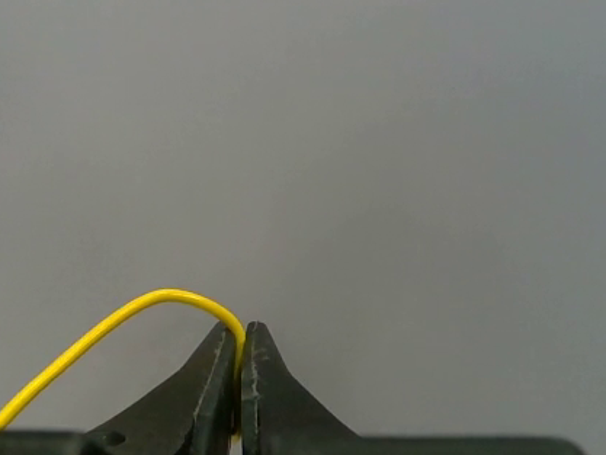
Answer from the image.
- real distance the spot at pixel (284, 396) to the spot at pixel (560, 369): 15.2 centimetres
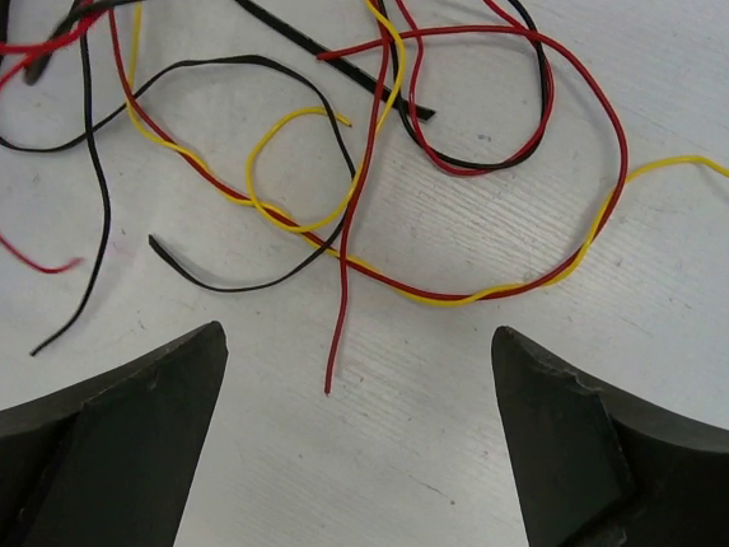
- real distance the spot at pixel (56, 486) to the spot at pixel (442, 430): 22.8 centimetres
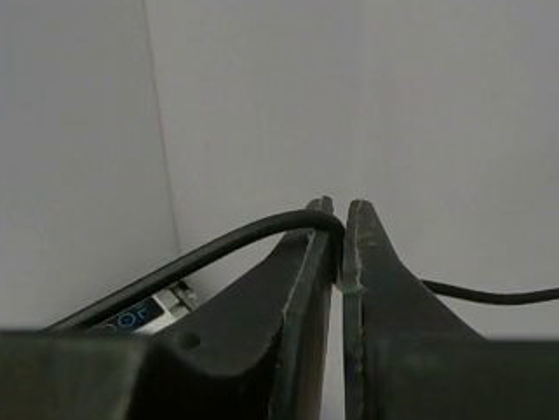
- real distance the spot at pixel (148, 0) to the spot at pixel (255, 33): 14.2 centimetres
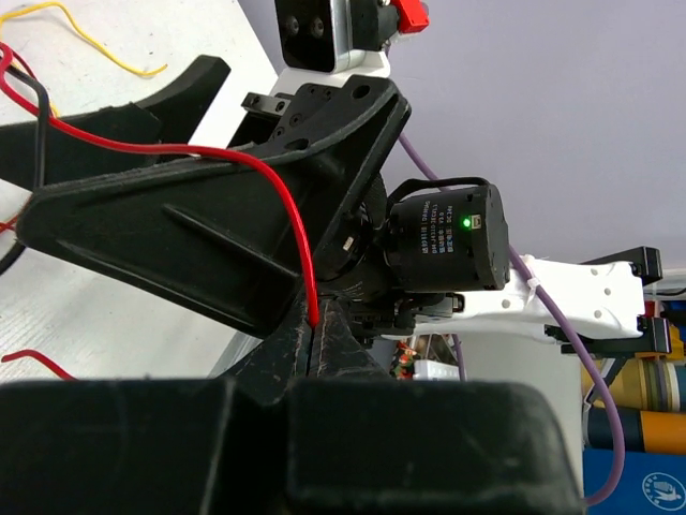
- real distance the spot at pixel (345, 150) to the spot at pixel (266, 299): 6.0 centimetres
